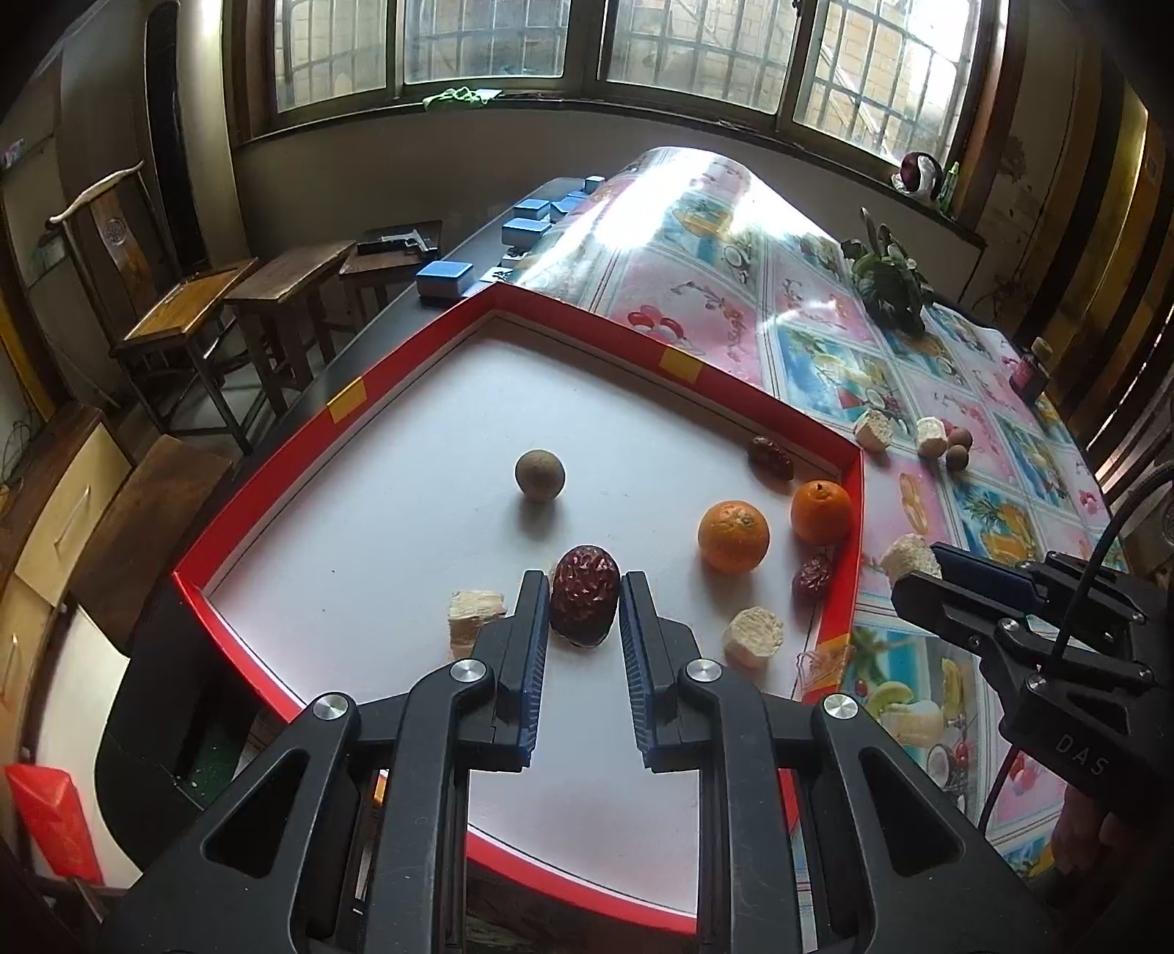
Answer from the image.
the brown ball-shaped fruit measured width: 2.1 centimeters
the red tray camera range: 26.8 centimeters
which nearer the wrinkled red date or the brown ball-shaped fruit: The wrinkled red date
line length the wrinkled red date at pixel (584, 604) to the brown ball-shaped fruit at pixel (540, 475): 8.9 centimeters
